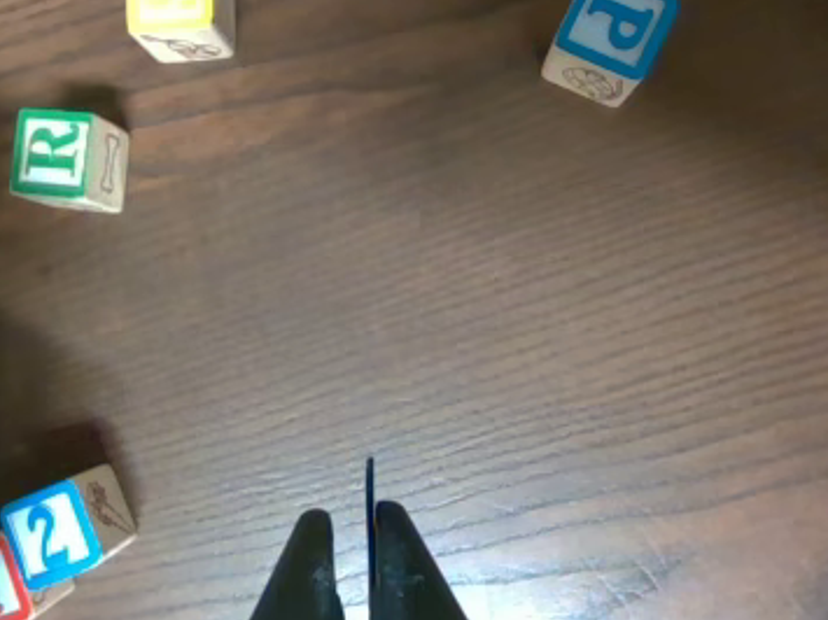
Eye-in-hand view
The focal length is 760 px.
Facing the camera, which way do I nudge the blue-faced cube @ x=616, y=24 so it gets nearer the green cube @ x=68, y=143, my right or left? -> Right.
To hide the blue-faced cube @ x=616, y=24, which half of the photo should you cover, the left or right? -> Right.
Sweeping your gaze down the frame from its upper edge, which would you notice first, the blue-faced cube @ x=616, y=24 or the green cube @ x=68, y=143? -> The blue-faced cube.
